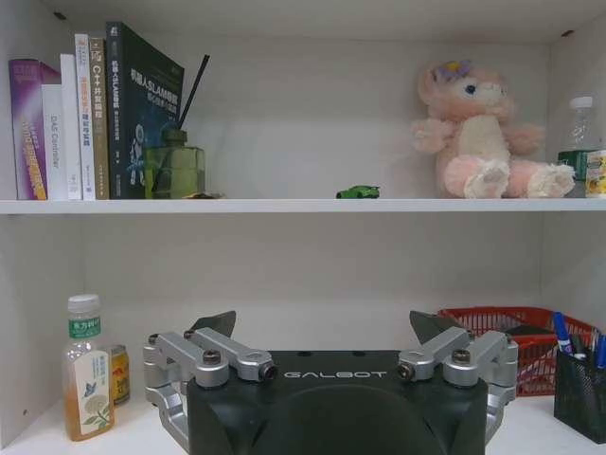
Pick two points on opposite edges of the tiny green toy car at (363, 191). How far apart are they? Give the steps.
Real span ≈ 7.2 cm
Edge pixels: (339, 191), (379, 191)
Apparent span = 379 - 339 = 40 px
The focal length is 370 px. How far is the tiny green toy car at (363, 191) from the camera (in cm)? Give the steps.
Distance = focal length × real span / apparent span = 370 × 7.2 / 40 = 66.6 cm
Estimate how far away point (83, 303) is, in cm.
54.1
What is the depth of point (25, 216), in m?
0.57
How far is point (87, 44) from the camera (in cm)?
53.6
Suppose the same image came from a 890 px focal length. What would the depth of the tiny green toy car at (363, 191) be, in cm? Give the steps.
Distance = focal length × real span / apparent span = 890 × 7.2 / 40 = 160.2 cm
